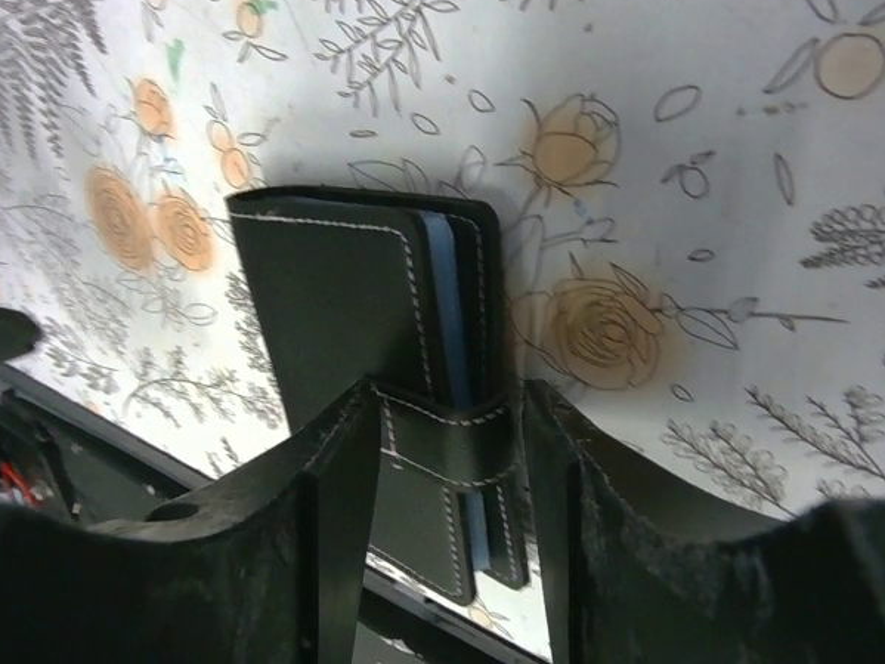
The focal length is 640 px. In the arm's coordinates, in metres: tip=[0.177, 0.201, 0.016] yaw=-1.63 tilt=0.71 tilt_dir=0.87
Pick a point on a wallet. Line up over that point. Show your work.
Wallet: pixel (368, 263)
Spot straight below the gripper: (451, 394)
Error right in the image: about -0.017 m
Error up in the image: about 0.031 m
Image right, in the arm's axes = (cos(yaw), sin(yaw)) = (cos(-1.63), sin(-1.63)) = (-0.059, -0.998)
Image up, in the arm's axes = (-sin(yaw), cos(yaw)) = (0.998, -0.059)
Move = error right * image right + error up * image up = -0.017 * (-0.059, -0.998) + 0.031 * (0.998, -0.059) = (0.032, 0.015) m
New position = tip + move = (0.177, 0.201) + (0.032, 0.015) = (0.209, 0.216) m
Length of the move = sqrt(0.032^2 + 0.015^2) = 0.035 m
Lined up before the move (within 0.02 m)? 0.035 >= 0.02, so no
